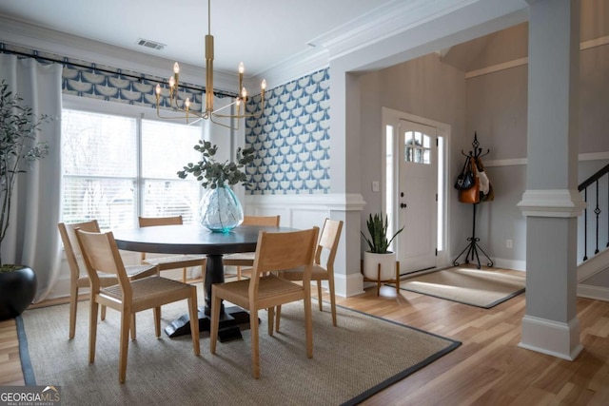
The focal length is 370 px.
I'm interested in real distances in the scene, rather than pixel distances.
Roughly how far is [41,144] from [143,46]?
1.36 meters

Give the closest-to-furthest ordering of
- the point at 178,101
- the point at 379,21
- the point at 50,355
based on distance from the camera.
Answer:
the point at 50,355 < the point at 379,21 < the point at 178,101

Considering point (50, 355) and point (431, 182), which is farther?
point (431, 182)

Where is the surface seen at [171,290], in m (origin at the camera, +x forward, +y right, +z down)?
(2.06, -0.75, 0.49)

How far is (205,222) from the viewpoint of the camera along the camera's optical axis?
2.51m

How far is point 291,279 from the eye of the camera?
2.64 m

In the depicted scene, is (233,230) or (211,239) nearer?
(211,239)

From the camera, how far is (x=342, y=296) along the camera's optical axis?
11.6 feet

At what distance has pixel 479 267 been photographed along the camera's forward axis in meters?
4.83

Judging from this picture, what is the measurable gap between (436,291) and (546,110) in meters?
2.06

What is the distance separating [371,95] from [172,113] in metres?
2.26

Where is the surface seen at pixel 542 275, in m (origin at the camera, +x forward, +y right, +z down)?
(2.24, 1.45, 0.44)

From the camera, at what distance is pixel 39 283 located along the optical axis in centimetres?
330

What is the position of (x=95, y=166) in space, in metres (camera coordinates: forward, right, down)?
(3.72, -2.12, -0.37)

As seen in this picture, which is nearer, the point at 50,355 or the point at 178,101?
the point at 50,355

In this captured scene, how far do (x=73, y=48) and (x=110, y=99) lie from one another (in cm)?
53

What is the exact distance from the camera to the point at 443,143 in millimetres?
4863

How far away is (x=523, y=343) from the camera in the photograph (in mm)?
2312

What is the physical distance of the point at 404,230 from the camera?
4340 millimetres

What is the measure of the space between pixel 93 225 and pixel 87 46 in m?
1.97

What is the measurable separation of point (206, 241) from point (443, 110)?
12.9 feet

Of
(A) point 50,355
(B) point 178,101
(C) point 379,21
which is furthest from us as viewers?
(B) point 178,101

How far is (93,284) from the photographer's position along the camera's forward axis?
210 centimetres
